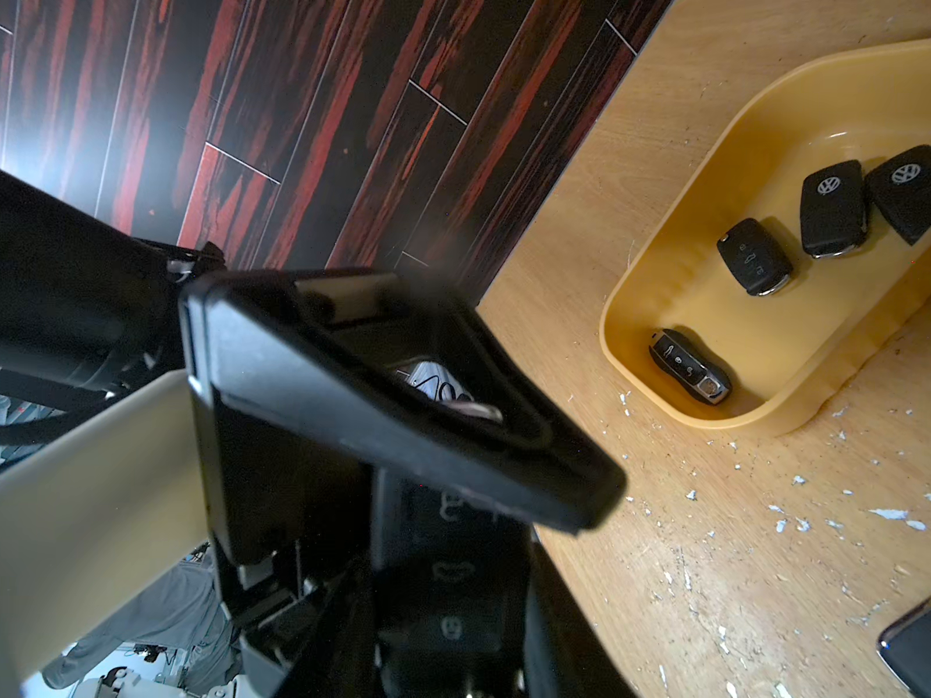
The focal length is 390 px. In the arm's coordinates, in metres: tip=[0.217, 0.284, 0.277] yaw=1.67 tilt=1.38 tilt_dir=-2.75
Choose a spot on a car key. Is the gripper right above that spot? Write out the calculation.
Car key: pixel (446, 568)
Going straight down, the gripper lands at: (866, 665)
Error right in the image ≈ 0.017 m (measured in the arm's xy plane; from this camera angle, the point appears left of the landing spot)
Error up in the image ≈ -0.006 m (measured in the arm's xy plane; from this camera angle, the point appears above the landing spot)
Image right, in the arm's axes = (cos(yaw), sin(yaw)) = (cos(1.67), sin(1.67)) = (-0.099, 0.995)
Image up, in the arm's axes = (-sin(yaw), cos(yaw)) = (-0.995, -0.099)
Move = error right * image right + error up * image up = 0.017 * (-0.099, 0.995) + (-0.006) * (-0.995, -0.099) = (0.004, 0.018) m
Target = tip + move = (0.217, 0.284) + (0.004, 0.018) = (0.221, 0.302) m
Distance to move = sqrt(0.004^2 + 0.018^2) = 0.018 m
Lined up (within 0.02 m)? 0.018 < 0.02, so yes
